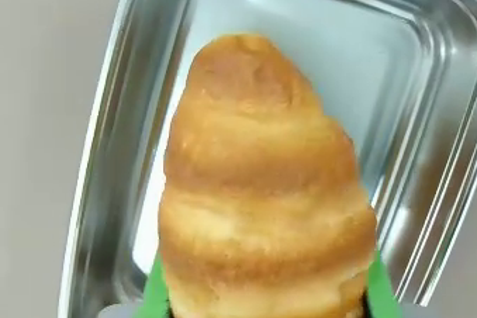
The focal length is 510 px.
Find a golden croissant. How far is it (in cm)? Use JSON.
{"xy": [266, 221], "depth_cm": 10.1}
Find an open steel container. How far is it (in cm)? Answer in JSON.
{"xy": [469, 109], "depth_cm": 17.1}
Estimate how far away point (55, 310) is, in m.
0.234
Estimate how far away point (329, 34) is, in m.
0.204
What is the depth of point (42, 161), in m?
0.217
